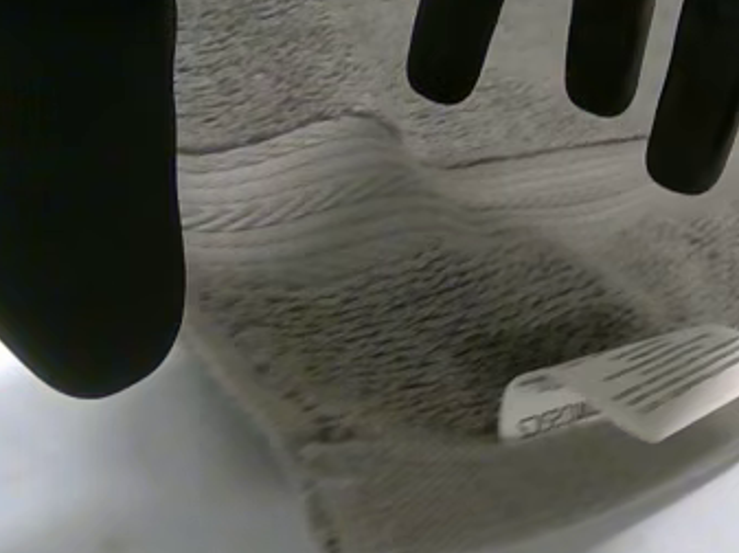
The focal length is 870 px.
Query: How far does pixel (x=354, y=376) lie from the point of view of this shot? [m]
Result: approximately 0.169m
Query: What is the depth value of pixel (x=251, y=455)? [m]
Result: approximately 0.144m
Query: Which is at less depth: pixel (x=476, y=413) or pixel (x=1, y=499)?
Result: pixel (x=1, y=499)
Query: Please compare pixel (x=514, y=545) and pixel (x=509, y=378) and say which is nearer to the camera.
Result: pixel (x=514, y=545)
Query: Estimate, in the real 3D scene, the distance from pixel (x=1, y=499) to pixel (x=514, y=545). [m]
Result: approximately 0.082m
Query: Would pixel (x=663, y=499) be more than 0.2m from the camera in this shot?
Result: no
